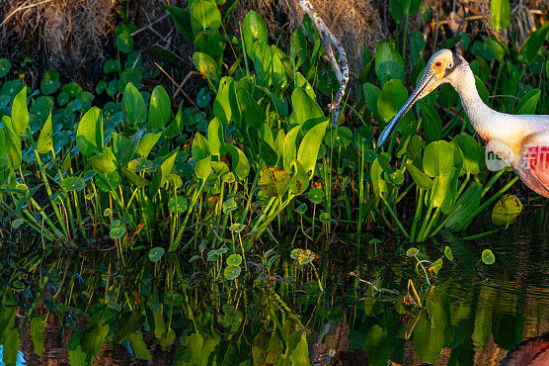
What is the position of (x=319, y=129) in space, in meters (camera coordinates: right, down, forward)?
(0.20, -0.24, 9.00)

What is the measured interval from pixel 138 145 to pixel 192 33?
257 centimetres

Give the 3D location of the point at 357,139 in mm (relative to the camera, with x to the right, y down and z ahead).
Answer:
(425, -219, 10078)

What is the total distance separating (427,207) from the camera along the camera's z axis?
33.1ft

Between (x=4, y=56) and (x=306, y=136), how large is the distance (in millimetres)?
4657

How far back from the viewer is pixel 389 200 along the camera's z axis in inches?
404

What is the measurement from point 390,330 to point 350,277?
1.31 m

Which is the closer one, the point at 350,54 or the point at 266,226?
the point at 266,226

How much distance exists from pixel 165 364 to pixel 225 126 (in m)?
3.16

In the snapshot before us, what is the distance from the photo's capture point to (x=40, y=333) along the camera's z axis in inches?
293

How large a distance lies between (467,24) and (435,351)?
657cm

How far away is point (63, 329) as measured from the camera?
24.7ft

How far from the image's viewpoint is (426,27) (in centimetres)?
1333

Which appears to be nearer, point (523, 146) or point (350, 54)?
point (523, 146)

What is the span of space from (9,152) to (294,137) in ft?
4.29

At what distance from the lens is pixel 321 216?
9.59m

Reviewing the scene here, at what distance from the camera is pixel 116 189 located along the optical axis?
9.45 meters

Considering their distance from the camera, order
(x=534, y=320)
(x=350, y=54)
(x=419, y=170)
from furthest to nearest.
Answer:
(x=350, y=54), (x=419, y=170), (x=534, y=320)

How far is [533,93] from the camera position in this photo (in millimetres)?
10262

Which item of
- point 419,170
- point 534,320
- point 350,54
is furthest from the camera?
point 350,54

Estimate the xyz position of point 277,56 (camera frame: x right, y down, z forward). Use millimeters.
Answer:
(18, -662, 10415)

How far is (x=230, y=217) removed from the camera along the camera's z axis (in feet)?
30.9

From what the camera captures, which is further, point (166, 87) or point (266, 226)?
point (166, 87)
